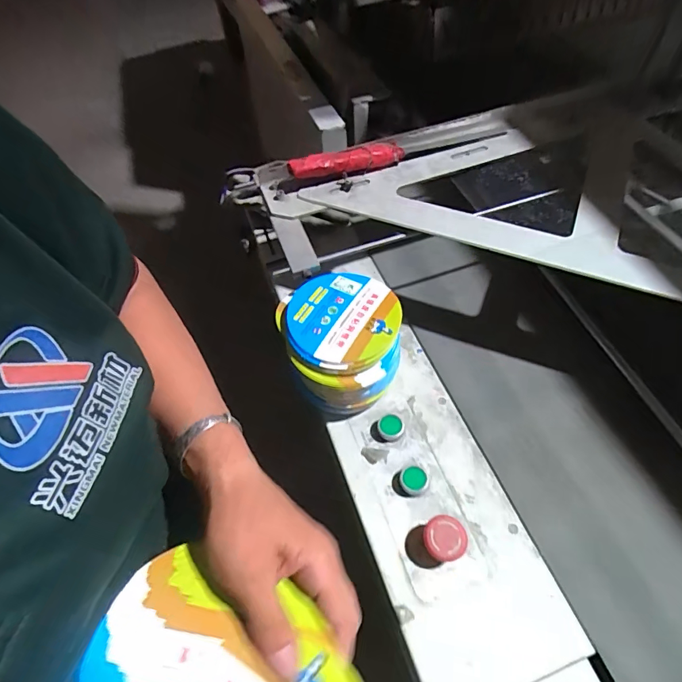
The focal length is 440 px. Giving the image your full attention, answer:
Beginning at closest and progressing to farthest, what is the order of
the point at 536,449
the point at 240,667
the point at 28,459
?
1. the point at 28,459
2. the point at 240,667
3. the point at 536,449

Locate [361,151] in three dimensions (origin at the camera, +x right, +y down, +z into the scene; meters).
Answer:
(0.023, -0.212, 0.495)

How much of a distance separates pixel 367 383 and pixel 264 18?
0.79m

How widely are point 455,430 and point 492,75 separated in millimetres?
560

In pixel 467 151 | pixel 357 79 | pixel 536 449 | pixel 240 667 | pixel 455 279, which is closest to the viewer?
pixel 240 667

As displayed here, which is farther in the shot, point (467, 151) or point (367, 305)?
point (467, 151)

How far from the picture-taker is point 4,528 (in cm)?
16.8

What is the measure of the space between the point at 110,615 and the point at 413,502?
10.67 inches

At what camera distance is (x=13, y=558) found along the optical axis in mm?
170

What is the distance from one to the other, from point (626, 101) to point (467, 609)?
0.61 m

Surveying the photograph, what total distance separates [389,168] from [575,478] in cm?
38.6

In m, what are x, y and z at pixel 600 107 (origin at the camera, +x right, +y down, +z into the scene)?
(0.323, -0.291, 0.552)

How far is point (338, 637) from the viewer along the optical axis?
9.68 inches

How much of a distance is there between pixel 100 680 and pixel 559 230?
1.674ft

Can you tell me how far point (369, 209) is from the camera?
0.48m

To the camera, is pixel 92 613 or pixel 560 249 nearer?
pixel 92 613

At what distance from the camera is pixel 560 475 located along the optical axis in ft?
1.46

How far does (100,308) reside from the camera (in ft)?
0.73

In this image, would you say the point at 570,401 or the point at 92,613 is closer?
the point at 92,613

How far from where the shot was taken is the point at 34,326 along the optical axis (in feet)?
0.63

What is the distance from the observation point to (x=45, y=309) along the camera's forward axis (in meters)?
0.20

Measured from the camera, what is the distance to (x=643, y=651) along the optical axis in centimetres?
36.9

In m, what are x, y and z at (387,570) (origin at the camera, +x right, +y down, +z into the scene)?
(0.042, 0.208, 0.401)
